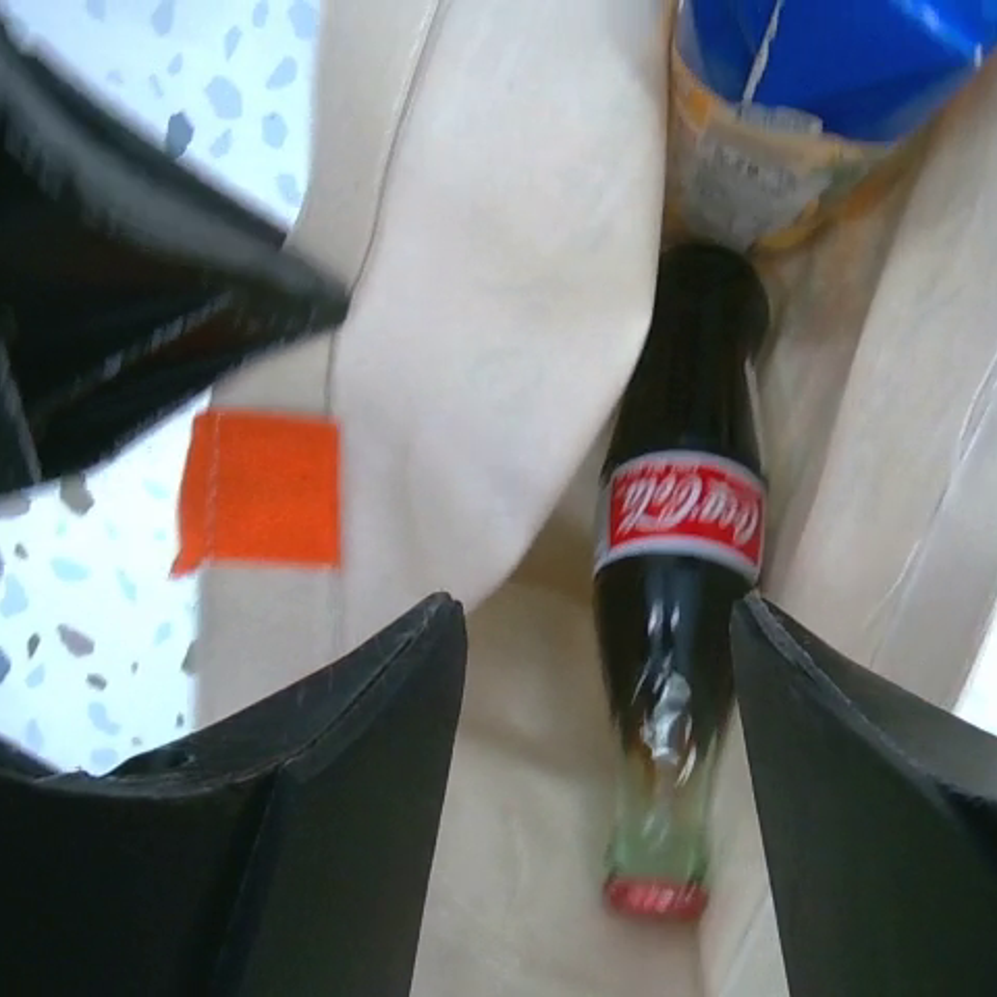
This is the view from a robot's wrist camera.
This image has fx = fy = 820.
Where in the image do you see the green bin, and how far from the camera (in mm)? no green bin in this image
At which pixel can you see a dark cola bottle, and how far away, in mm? 680,563, 253 millimeters
